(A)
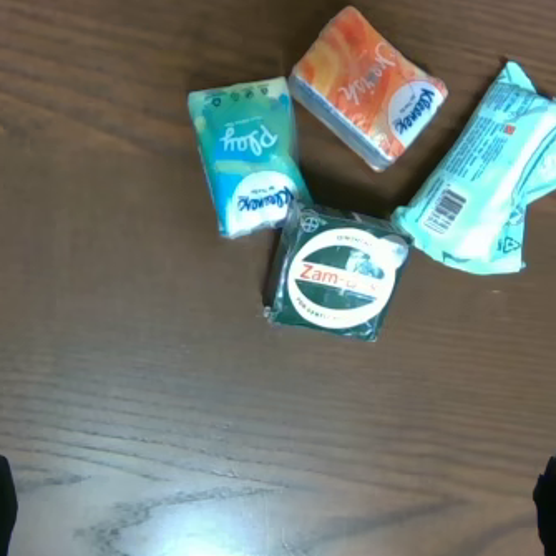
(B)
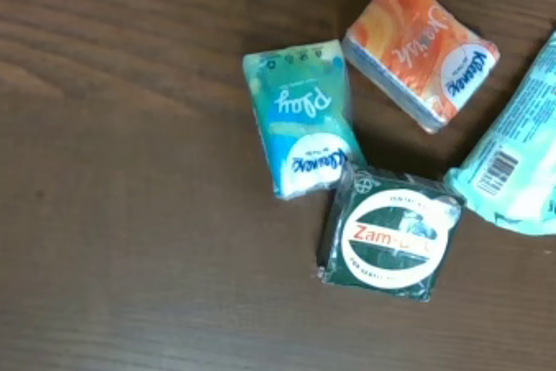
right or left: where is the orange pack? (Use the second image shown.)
Right.

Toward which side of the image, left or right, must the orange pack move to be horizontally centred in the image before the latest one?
Left.

